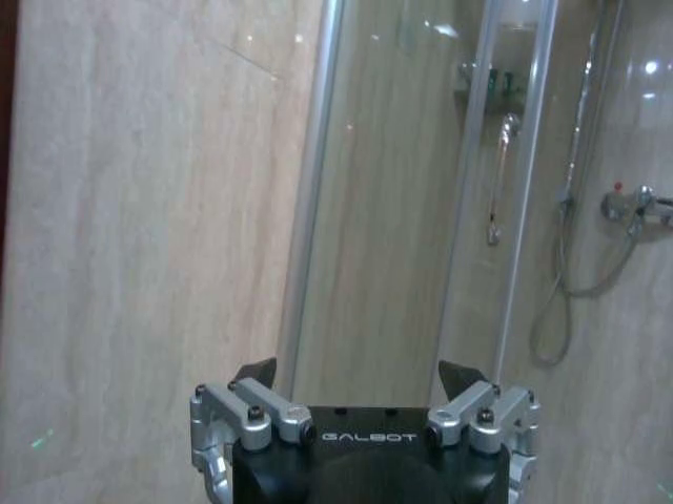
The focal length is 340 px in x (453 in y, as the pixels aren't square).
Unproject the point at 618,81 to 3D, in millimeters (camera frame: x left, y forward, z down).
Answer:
(-869, 1058, -412)

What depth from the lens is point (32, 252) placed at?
47.2 centimetres

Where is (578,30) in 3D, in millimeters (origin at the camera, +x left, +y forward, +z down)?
(-795, 1129, -566)

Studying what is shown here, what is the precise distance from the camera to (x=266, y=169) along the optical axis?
2.345ft

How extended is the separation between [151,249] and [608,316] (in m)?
1.258

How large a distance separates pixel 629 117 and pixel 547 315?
1.704 feet

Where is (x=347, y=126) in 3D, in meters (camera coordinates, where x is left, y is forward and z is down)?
(-0.016, 0.731, -0.210)

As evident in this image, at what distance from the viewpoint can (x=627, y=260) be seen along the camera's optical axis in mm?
1030

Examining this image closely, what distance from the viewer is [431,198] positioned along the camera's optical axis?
596 millimetres

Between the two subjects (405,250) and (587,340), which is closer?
(405,250)

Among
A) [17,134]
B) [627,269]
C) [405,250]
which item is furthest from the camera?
[627,269]

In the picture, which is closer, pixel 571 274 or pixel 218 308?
pixel 218 308

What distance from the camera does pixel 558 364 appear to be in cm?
114.1

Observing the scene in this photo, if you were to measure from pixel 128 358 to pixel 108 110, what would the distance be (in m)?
0.302

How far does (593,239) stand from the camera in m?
1.096

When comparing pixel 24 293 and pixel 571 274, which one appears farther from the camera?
pixel 571 274

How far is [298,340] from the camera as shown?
0.777 meters

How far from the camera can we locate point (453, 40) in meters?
0.588

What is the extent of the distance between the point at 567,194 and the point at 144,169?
3.986 ft

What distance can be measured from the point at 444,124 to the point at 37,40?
23.39 inches

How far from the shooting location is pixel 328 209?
747mm

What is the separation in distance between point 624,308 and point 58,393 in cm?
139.0

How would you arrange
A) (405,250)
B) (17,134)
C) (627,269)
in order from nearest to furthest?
(17,134)
(405,250)
(627,269)
